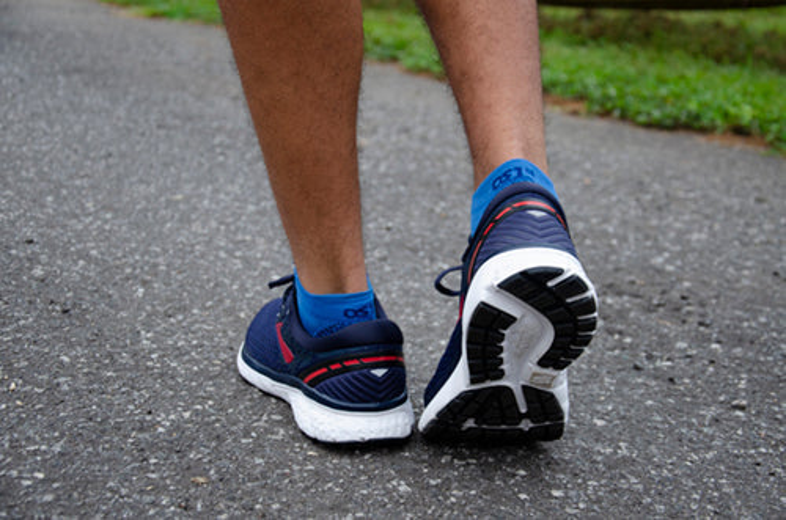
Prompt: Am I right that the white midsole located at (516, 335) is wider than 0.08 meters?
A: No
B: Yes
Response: B

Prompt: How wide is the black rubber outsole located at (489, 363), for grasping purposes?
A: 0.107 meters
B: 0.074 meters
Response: A

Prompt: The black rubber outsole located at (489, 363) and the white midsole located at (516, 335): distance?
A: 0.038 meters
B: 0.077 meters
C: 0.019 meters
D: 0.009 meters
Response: A

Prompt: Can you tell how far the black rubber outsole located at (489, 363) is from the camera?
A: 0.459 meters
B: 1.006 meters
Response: B

